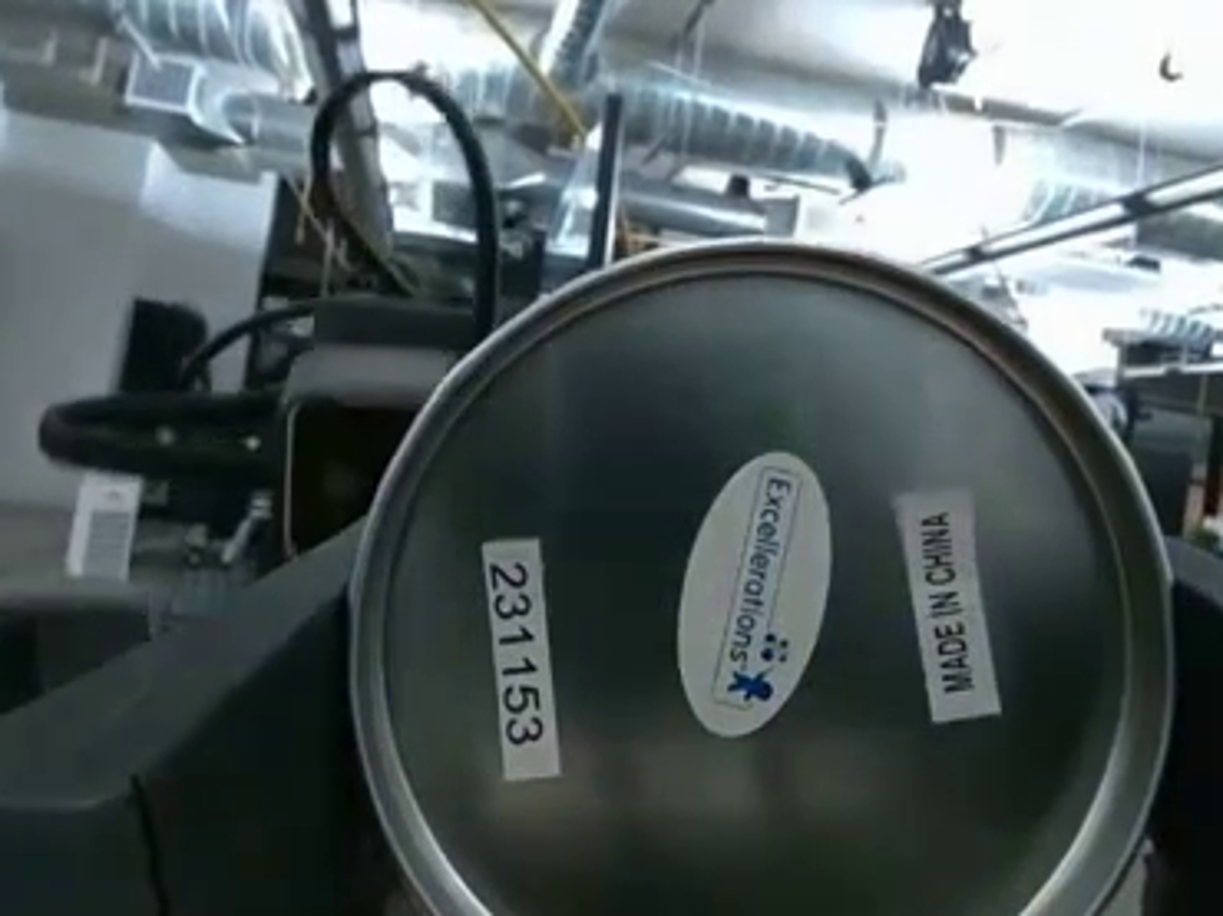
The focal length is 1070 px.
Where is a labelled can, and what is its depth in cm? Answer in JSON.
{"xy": [765, 583], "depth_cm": 8.9}
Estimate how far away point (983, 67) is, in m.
4.48
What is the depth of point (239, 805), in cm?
7.0
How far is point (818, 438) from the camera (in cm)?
9.2
